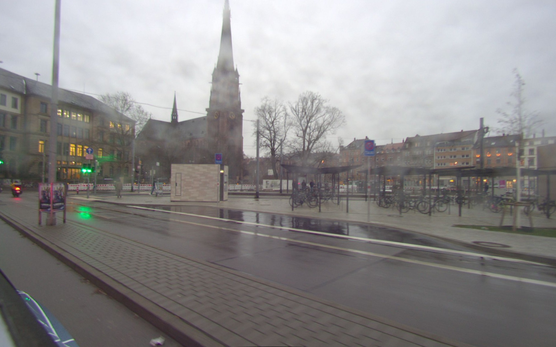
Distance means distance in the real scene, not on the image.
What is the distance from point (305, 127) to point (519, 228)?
54.7m

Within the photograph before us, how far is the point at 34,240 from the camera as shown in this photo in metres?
6.84

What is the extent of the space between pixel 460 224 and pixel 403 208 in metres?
3.76

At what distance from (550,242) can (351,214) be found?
7999 mm

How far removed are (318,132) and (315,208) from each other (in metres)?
48.0

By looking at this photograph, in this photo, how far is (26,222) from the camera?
9.41 m

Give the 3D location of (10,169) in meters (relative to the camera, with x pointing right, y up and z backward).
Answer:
(-49.31, 0.48, -54.12)

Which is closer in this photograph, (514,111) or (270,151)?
(514,111)

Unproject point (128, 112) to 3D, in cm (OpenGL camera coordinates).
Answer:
(-3127, 1260, -6209)

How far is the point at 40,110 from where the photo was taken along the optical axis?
63.9m

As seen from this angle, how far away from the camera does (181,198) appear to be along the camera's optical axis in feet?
70.8

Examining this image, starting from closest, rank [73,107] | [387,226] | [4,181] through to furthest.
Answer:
[387,226]
[4,181]
[73,107]

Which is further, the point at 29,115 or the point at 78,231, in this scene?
the point at 29,115

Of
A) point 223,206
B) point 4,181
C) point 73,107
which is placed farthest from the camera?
point 73,107

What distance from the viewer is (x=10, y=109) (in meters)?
59.6

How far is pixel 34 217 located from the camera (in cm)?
1066

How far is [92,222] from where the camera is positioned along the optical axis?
1047 centimetres

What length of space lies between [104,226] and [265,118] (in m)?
59.4

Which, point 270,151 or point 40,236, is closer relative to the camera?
point 40,236

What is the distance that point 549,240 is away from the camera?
8151mm

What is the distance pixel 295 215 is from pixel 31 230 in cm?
939

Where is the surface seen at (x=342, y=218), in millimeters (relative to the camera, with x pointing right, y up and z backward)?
(3032, -1964, -12690)

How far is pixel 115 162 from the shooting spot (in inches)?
2754
